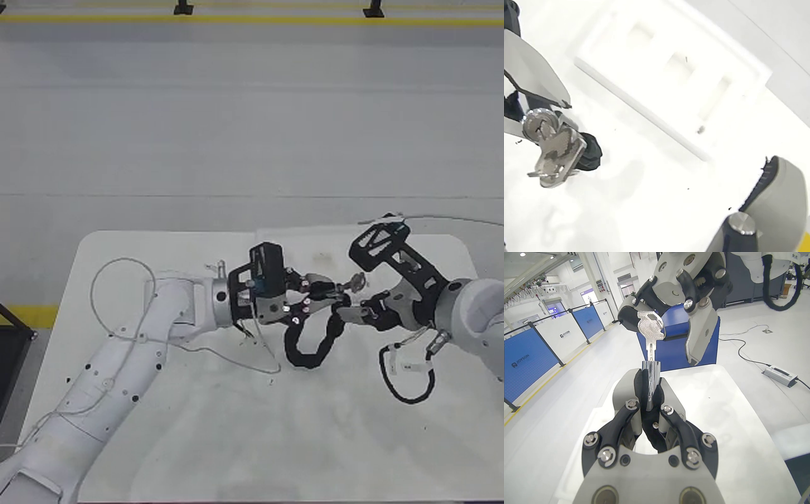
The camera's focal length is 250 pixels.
the white foam tray @ 671,65 depth from viewpoint (centimeters):
45.8
further back: pixel 535,186 or pixel 666,45:
pixel 666,45
pixel 627,96 minus the lock @ 536,122 depth (centimeters):
30.1
estimated depth of pixel 709,85 (centimeters):
47.1
pixel 670,41 distance from lens (centimeters):
46.3
pixel 576,27 observed depth (centimeters):
45.5
Euclidean distance the white foam tray @ 671,65 to pixel 709,85 (centimeters):
7.8
